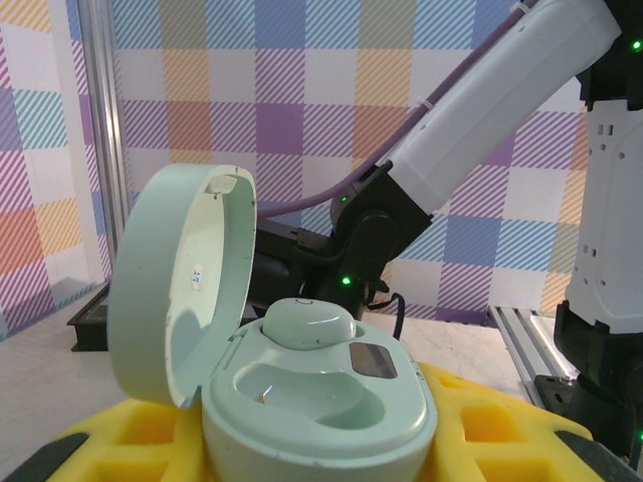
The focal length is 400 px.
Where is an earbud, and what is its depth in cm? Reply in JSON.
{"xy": [297, 323], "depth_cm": 8.0}
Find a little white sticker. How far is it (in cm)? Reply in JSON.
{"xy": [197, 273], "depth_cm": 8.1}
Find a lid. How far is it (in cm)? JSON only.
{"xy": [153, 351], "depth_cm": 5.4}
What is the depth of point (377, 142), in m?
0.677
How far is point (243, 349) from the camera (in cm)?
7.5
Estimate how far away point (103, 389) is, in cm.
46.4
